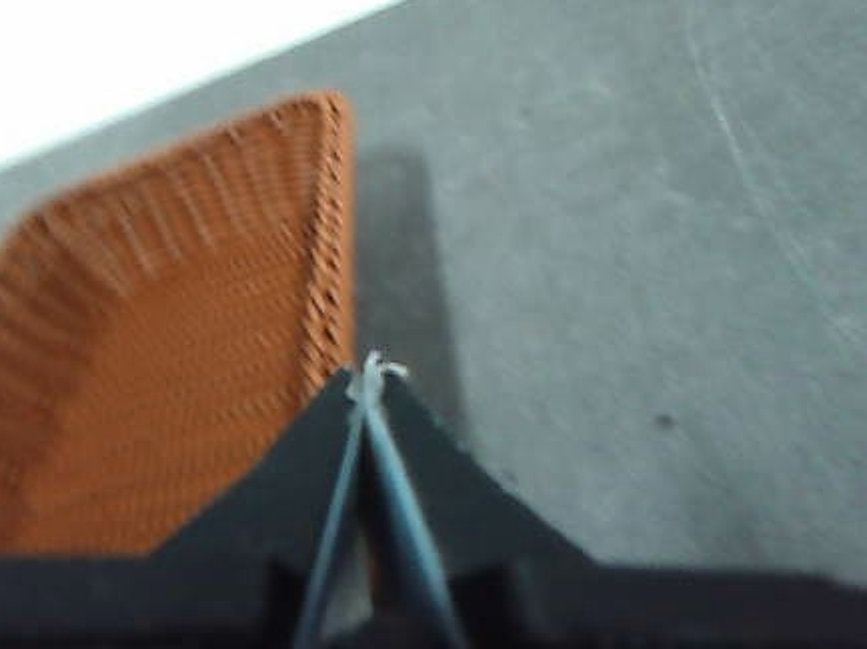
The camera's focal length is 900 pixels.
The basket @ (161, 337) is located 315 millimeters from the end effector's fingertips.
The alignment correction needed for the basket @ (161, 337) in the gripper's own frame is 101 millimeters to the left and 139 millimeters down.
